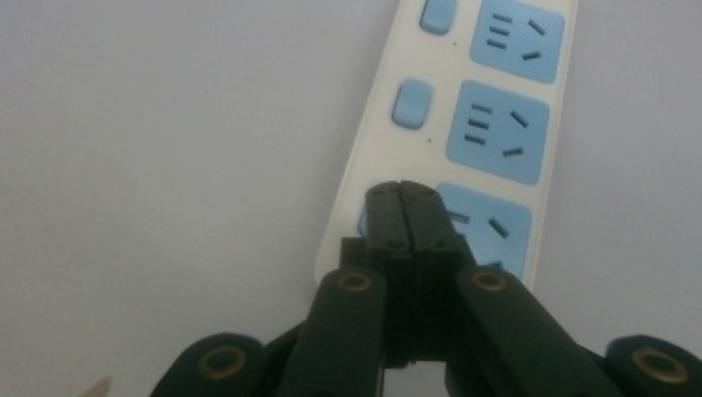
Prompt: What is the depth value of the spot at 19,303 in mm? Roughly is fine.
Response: 150 mm

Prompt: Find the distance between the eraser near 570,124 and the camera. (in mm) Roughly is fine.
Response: not visible

